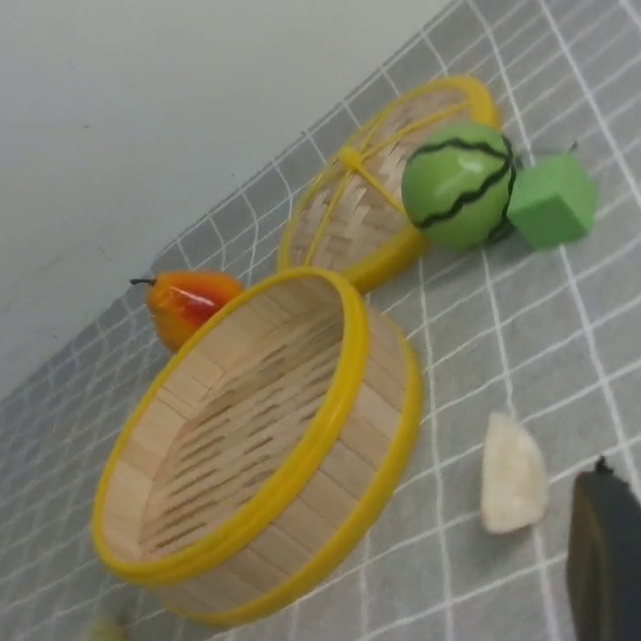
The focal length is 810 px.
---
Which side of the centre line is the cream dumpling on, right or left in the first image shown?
Right

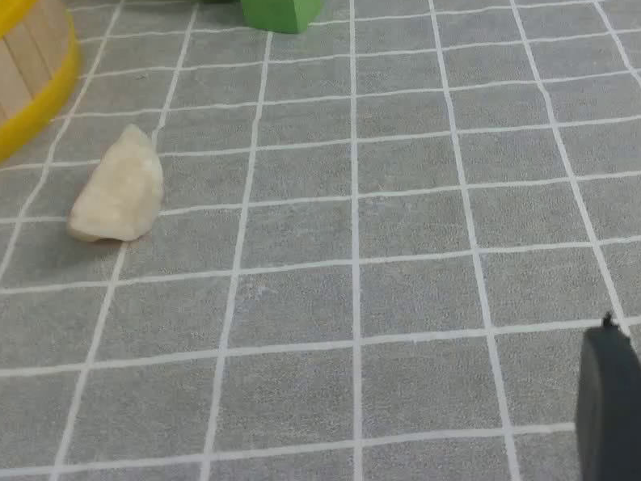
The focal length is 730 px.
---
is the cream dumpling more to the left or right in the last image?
Left

